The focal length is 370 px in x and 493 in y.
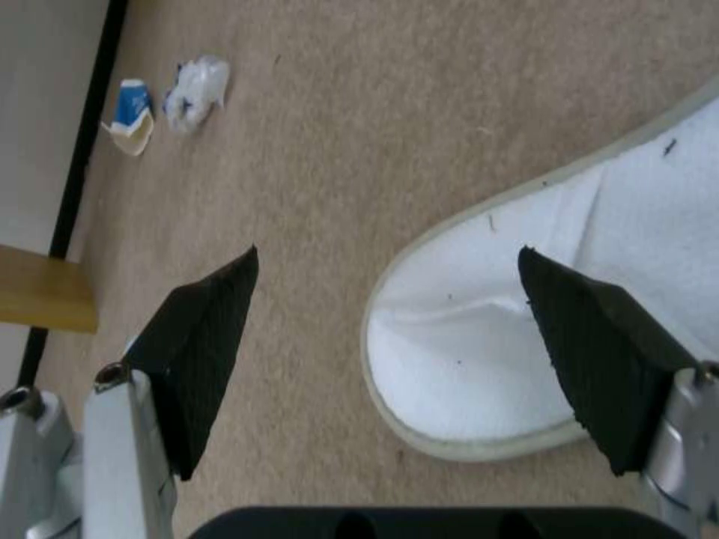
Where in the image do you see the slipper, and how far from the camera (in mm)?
[480, 337], 186 mm

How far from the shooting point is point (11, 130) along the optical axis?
109.7 cm

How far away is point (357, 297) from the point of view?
0.932 ft

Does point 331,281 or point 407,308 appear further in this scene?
point 331,281

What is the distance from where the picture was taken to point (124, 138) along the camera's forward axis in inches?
29.32

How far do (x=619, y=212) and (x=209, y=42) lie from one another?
2.083 feet

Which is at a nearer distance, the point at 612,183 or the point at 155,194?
the point at 612,183

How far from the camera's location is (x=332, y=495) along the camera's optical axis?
10.61 inches

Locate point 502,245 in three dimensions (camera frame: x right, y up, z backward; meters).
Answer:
(0.074, 0.009, -0.187)

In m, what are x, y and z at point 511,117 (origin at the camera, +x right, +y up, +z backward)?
(0.094, 0.070, -0.221)

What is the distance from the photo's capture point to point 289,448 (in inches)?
12.19

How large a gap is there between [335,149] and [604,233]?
229 mm

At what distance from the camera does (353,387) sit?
27.3 centimetres

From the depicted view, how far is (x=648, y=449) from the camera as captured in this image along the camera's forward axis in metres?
0.079

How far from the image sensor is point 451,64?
0.258 metres

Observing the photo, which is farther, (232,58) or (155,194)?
(155,194)

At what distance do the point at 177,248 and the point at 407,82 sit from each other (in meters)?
0.426

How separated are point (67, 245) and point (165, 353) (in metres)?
1.493
